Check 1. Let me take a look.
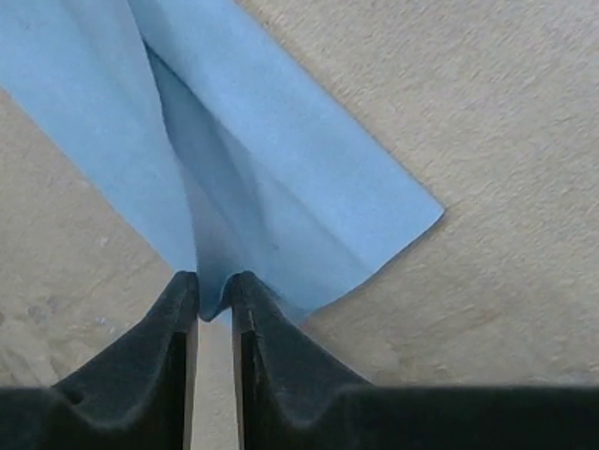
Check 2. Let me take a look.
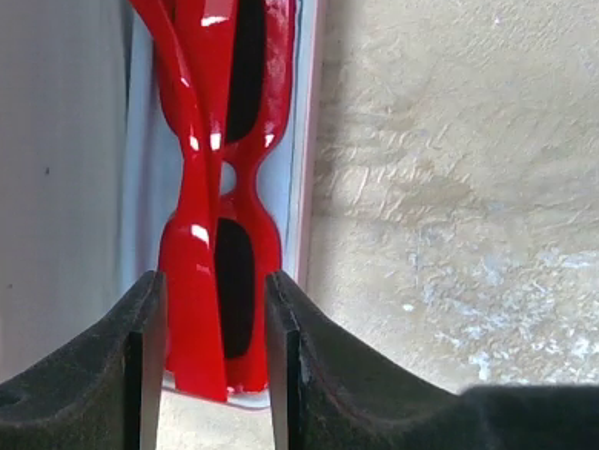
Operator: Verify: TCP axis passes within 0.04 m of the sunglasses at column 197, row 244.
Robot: Yep.
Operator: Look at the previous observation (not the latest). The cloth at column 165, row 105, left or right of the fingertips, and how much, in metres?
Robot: 0.013 m left.
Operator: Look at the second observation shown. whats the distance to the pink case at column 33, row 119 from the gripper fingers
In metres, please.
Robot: 0.065 m.
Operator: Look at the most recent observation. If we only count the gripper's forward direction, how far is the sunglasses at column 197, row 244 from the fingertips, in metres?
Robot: 0.028 m.
